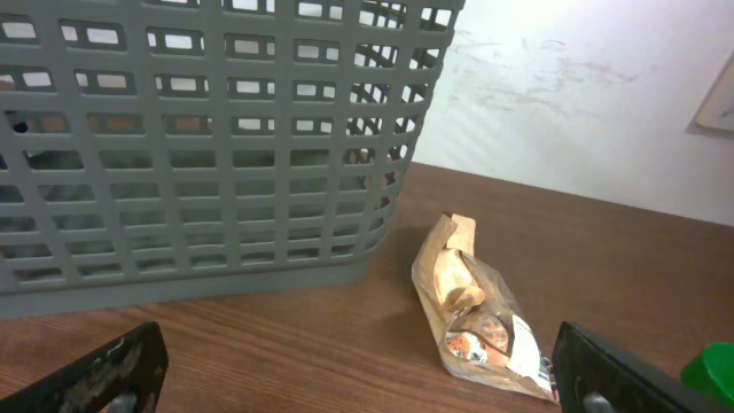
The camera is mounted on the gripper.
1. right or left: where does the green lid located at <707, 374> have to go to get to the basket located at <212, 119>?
Left
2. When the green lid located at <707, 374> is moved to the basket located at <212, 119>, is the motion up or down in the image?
Up
